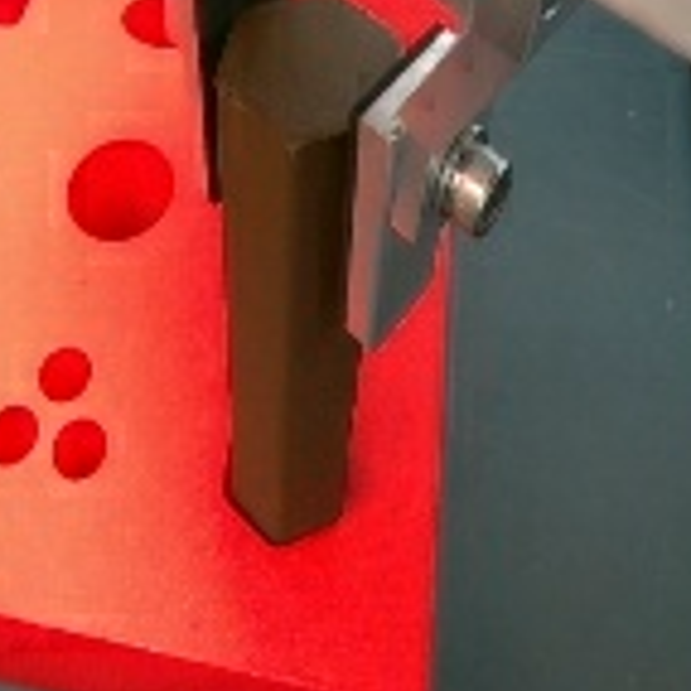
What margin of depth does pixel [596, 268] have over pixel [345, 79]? About 18.8 cm
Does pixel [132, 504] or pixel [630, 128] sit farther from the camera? Pixel [630, 128]
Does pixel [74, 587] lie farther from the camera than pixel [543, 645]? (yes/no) No
